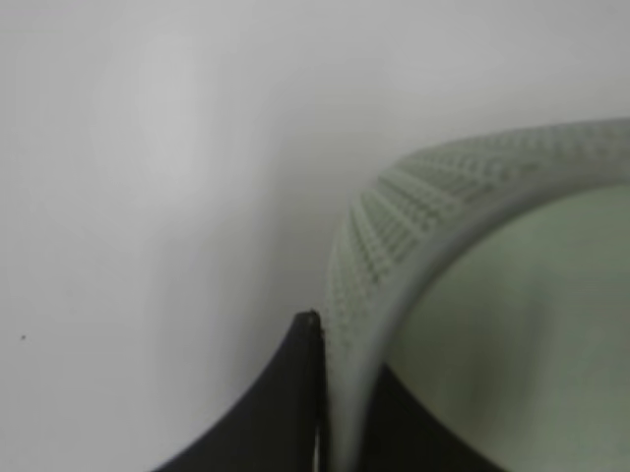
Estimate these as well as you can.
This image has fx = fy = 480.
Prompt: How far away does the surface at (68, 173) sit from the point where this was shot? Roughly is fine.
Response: 8 inches

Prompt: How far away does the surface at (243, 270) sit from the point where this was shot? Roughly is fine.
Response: 9 inches

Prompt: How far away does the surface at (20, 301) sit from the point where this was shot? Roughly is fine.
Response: 9 inches

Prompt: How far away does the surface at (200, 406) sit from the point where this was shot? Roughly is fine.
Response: 10 inches

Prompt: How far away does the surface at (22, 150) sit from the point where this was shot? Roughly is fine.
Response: 8 inches

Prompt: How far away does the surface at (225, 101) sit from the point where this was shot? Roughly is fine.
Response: 9 inches

